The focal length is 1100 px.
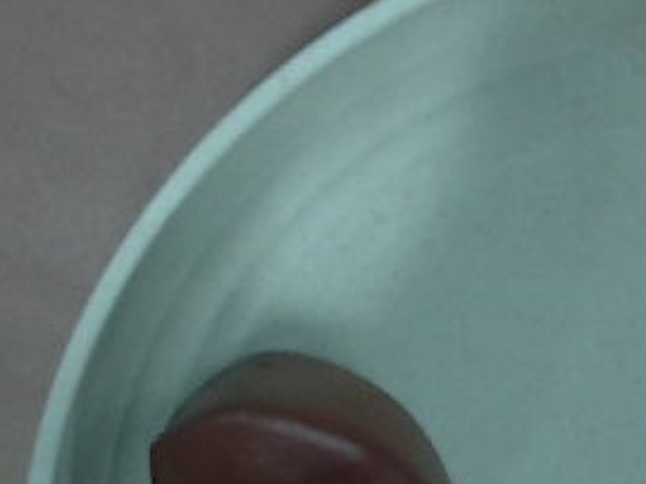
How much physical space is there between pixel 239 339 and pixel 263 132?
0.122 feet

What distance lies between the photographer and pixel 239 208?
0.158 metres

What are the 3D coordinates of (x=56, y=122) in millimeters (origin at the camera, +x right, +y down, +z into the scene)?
(-42, -19, 170)

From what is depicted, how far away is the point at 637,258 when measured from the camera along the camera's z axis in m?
0.170

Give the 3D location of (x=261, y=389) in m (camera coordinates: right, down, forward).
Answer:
(-0.008, 0.020, 0.148)

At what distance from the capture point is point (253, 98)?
143 mm

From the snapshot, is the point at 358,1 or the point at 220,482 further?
the point at 358,1

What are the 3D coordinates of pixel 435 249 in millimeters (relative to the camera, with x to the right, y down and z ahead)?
(17, 1, 170)

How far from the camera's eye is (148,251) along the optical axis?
5.82 inches

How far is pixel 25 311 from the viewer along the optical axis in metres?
0.175

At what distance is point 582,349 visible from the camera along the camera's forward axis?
0.173 metres

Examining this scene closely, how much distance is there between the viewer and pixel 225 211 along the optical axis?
0.156 m

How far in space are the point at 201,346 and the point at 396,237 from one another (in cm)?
3.4

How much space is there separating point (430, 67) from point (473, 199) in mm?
24

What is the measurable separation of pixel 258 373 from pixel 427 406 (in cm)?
3.2

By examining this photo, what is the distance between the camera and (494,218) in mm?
169

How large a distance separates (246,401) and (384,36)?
51mm

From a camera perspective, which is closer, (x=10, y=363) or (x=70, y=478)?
(x=70, y=478)

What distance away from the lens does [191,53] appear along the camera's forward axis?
168mm

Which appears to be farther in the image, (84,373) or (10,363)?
(10,363)

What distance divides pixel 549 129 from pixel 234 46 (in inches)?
1.91
